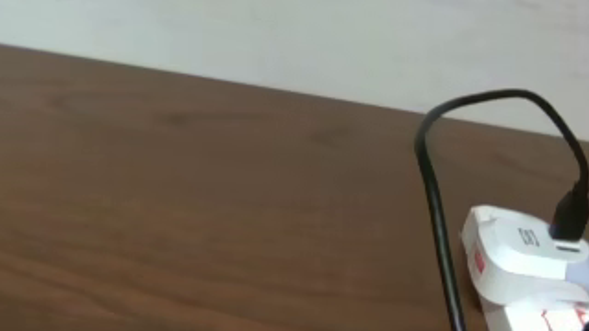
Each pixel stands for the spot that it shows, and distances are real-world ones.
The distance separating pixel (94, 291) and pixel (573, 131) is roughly 51 cm.
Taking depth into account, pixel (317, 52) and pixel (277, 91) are 6 cm apart.
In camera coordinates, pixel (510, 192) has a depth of 50 cm.
